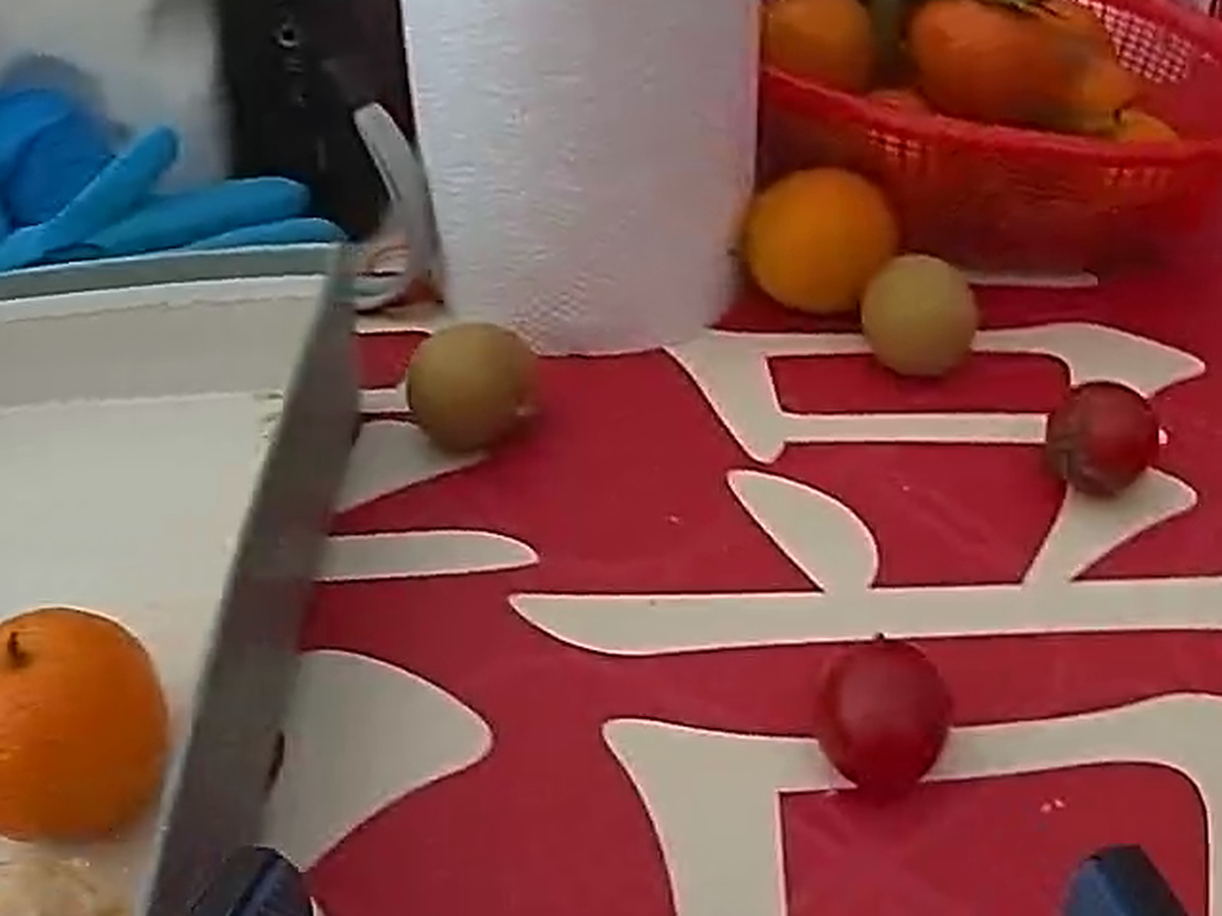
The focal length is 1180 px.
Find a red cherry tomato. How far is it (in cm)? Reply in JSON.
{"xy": [886, 716], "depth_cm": 17.0}
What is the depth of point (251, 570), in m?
0.169
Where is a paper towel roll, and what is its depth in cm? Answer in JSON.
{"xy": [578, 6], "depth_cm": 20.7}
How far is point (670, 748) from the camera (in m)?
0.186
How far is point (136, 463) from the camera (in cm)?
23.0
